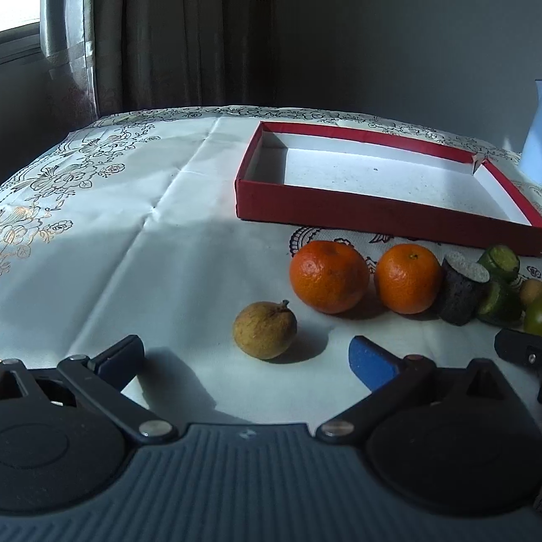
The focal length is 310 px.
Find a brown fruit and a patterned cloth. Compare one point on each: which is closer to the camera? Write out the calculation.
Brown fruit: pixel (266, 328), depth ≈ 13.9 cm
Patterned cloth: pixel (120, 234), depth ≈ 23.4 cm
Compare the depths: 13.9 < 23.4
Answer: brown fruit
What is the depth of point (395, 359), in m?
0.100
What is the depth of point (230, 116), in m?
0.495
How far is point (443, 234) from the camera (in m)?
0.221
